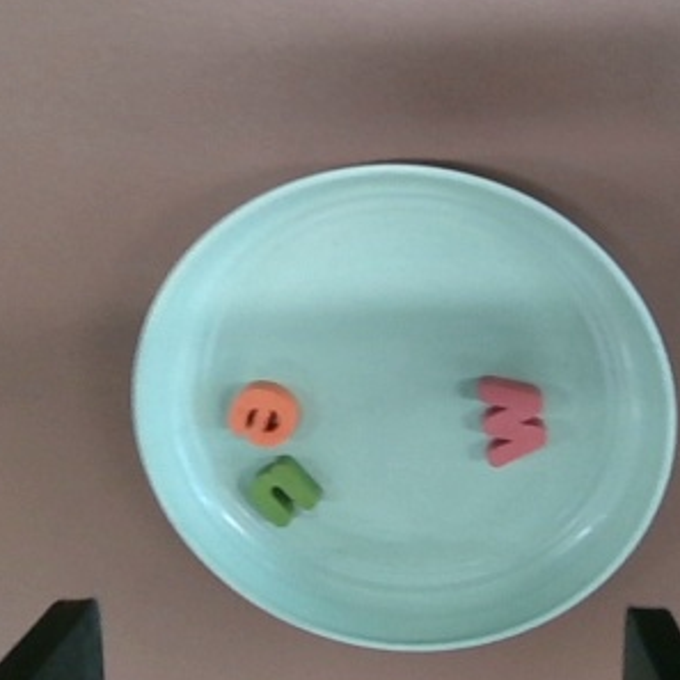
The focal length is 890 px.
Check whether the width of the blue plate is under 0.45 meters.
yes

Where along the depth axis is the blue plate, counting from the camera? (in meters)
0.329 meters

